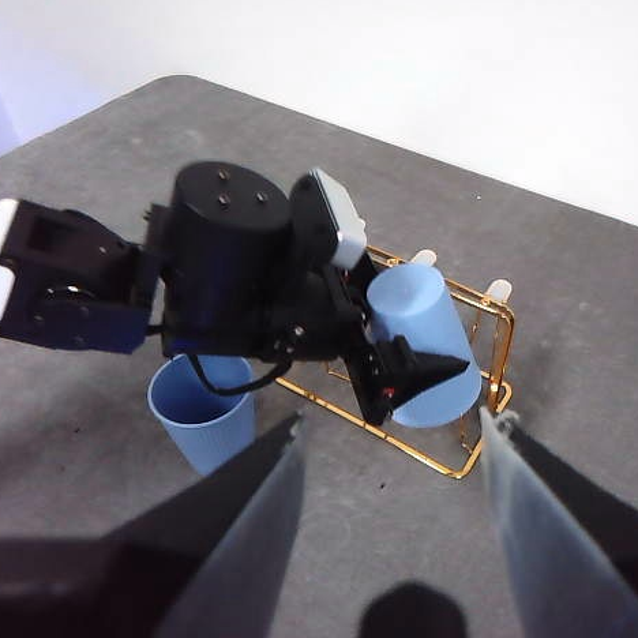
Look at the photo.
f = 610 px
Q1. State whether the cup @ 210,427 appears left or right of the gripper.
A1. Left

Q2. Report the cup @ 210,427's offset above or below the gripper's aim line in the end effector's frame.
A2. 0.192 m down

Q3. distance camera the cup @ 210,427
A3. Roughly 0.489 m

